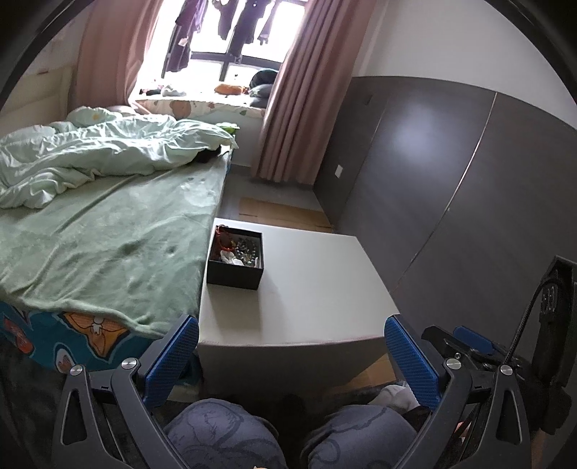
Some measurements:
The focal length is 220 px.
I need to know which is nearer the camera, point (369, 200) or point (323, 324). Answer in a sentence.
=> Of point (323, 324) and point (369, 200), the one nearer the lens is point (323, 324).
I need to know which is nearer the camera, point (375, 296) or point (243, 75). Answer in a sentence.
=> Of point (243, 75) and point (375, 296), the one nearer the lens is point (375, 296).
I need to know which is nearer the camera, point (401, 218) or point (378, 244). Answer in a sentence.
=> Of point (378, 244) and point (401, 218), the one nearer the lens is point (401, 218).
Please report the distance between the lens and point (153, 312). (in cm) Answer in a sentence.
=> From the lens, point (153, 312) is about 31.0 cm away.
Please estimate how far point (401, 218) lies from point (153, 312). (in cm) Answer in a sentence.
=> The Euclidean distance from point (401, 218) to point (153, 312) measures 100.0 cm.
